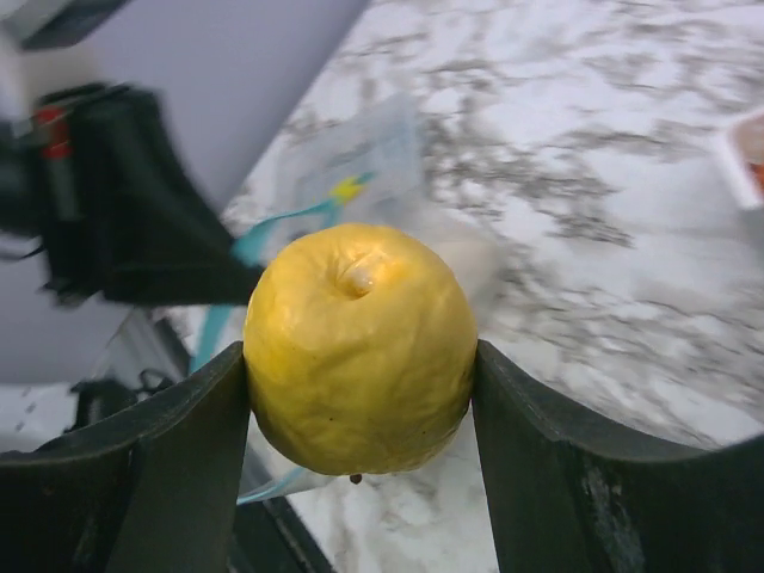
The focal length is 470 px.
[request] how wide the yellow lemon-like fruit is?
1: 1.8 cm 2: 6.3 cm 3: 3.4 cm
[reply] 2
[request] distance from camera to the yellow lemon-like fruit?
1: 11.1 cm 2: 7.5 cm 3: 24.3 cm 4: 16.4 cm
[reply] 1
